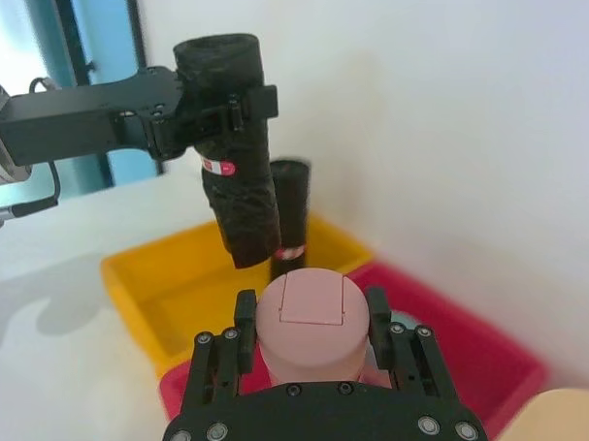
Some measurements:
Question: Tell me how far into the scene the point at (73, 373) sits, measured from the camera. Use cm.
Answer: About 36.4 cm.

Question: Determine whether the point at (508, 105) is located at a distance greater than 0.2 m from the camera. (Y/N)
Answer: Y.

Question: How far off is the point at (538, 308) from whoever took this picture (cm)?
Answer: About 30.1 cm.

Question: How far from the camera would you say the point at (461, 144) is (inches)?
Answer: About 12.0 in.

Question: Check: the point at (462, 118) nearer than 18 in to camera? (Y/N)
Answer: Y.

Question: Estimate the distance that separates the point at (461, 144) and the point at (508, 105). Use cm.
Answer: About 4.8 cm.

